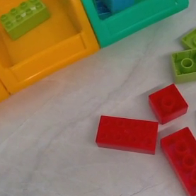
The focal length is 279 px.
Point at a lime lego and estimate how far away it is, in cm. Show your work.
Pixel: (25, 16)
Edge pixels: (4, 30), (44, 4)
Apparent size = √((44 − 4)² + (30 − 4)²) = 48 px
Physical size ≈ 6.4 cm
Depth = focal length × physical size / apparent size = 279 × 6.4 / 48 = 37.2 cm
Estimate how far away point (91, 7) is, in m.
0.31
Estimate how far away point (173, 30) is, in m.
0.36
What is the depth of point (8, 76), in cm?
31.5
